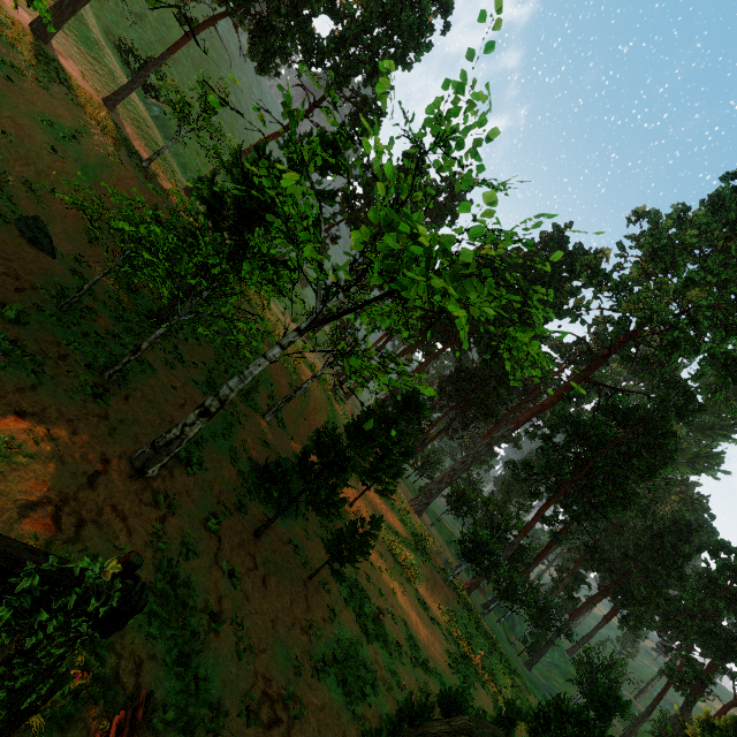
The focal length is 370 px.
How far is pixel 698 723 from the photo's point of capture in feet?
60.2

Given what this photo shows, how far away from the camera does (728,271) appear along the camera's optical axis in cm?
3259

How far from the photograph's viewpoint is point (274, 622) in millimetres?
11156

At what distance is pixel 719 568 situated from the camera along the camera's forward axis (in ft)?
126

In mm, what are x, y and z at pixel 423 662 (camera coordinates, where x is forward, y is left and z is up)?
(17438, -2588, -13923)

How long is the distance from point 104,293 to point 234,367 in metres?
7.93

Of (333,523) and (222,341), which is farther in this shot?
(222,341)

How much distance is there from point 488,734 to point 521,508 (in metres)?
39.4

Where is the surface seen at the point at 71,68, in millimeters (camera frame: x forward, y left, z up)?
(25062, 20167, 20402)

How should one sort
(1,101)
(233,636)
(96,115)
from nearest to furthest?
(233,636) → (1,101) → (96,115)

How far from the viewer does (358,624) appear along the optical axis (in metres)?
15.1

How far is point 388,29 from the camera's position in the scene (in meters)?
34.3

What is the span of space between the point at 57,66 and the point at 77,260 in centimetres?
1448

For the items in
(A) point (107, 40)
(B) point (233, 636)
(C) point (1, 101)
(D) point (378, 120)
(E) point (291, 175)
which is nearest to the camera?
(E) point (291, 175)

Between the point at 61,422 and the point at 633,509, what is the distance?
49976 millimetres

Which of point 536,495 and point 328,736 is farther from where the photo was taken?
point 536,495

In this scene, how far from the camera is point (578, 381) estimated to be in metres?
39.6

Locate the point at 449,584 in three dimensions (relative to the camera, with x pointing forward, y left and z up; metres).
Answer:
(30.27, -6.67, -17.73)

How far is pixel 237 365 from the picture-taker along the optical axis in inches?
934

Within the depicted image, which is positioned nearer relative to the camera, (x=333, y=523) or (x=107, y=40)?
(x=333, y=523)

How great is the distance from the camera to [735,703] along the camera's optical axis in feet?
104

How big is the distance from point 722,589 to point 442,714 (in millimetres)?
52632

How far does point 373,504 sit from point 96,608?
2983 cm
